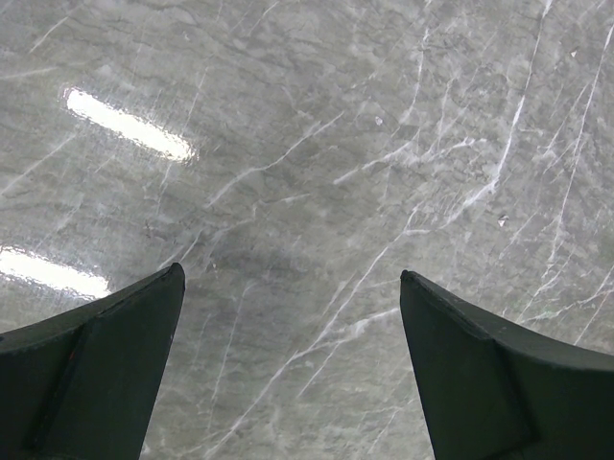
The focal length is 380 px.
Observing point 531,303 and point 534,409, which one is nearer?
point 534,409

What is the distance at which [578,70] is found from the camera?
1.304 feet

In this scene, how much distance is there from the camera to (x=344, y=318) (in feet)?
1.081

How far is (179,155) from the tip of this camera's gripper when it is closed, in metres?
0.156

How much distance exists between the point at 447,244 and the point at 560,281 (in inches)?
7.12

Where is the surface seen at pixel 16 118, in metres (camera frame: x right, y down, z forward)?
(-0.175, -0.069, 0.225)

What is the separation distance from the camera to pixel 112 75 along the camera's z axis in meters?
0.240

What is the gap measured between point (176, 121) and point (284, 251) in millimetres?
125

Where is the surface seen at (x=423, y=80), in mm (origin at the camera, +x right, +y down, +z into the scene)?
(103, -133, 327)

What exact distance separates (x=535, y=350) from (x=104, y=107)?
10.40 inches

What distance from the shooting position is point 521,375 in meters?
0.066

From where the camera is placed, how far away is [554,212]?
41.3 centimetres

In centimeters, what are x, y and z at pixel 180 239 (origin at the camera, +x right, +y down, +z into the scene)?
(-9.0, 0.5, 26.9)

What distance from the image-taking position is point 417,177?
1.110ft

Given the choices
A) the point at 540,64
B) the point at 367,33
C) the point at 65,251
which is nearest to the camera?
the point at 65,251

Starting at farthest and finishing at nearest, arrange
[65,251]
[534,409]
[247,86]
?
[247,86] > [65,251] > [534,409]

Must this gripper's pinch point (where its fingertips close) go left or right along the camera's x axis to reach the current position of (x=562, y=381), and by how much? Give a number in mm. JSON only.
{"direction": "right", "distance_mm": 44}

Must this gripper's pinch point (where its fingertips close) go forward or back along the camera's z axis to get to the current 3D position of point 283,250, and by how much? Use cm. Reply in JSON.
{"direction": "forward", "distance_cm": 15.1}

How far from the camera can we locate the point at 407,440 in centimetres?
37.7

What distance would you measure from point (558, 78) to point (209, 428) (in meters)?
0.476

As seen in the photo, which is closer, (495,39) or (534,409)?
(534,409)

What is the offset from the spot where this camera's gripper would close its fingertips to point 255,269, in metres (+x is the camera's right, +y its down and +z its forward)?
(-0.033, 0.011, 0.144)

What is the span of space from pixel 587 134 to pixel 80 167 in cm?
49.9

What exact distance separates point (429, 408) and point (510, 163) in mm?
338

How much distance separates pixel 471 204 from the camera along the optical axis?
1.202 ft

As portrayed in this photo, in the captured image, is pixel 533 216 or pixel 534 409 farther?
pixel 533 216

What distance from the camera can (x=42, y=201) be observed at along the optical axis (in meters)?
0.235
